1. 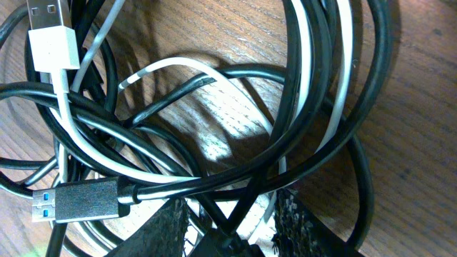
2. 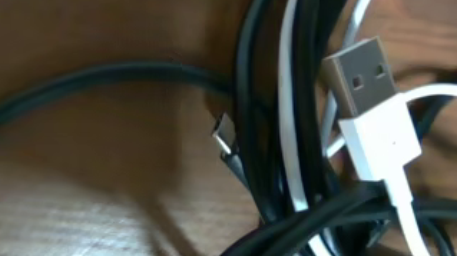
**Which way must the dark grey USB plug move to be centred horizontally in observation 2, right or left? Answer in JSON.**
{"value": "left"}

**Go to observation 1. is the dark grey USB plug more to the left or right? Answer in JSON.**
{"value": "left"}

